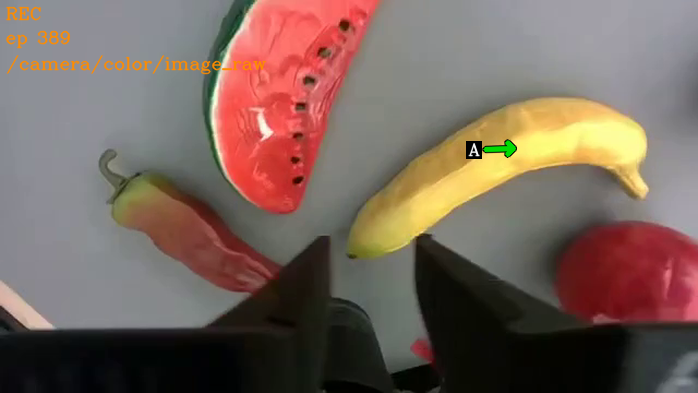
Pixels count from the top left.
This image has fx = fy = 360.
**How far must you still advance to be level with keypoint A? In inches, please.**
~3 inches

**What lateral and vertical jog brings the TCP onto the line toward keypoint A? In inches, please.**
3 inches right, 1 inch up

